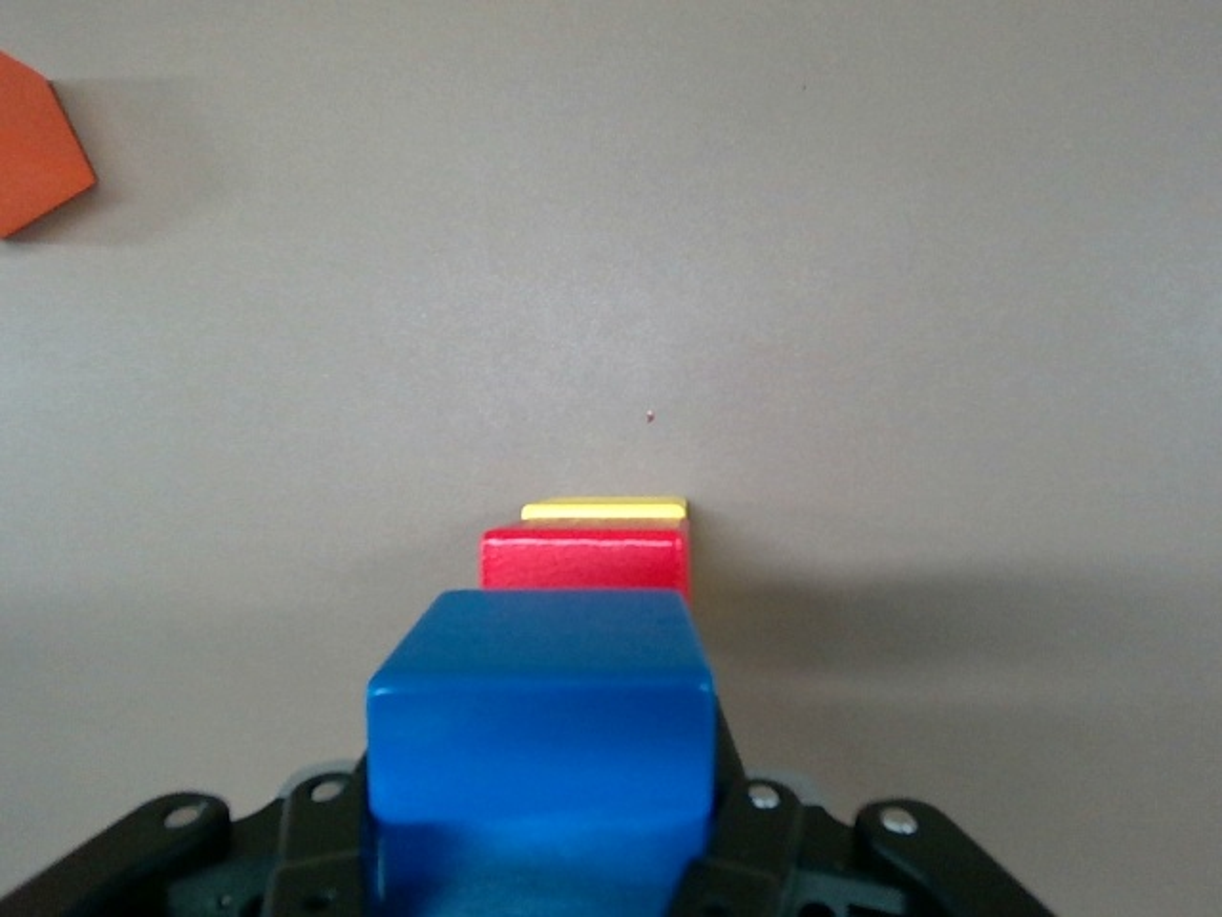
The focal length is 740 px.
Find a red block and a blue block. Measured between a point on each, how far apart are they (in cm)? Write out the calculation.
Red block: pixel (585, 564), depth ≈ 17.2 cm
Blue block: pixel (541, 705), depth ≈ 11.2 cm
Offset in the image plane ≈ 1.4 cm
Depth offset = 17.2 - 11.2 = 6.0 cm
Straight-line distance = √(offset in the image plane² + depth offset²) = √(1.4² + 6.0²) = 6.2 cm
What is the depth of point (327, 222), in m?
0.285
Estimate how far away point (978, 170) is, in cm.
25.7
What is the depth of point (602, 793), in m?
0.112
